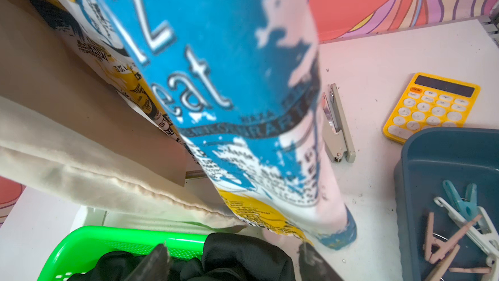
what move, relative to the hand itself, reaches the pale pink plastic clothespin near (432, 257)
Right 0.25 m, down 0.13 m and forward 0.09 m
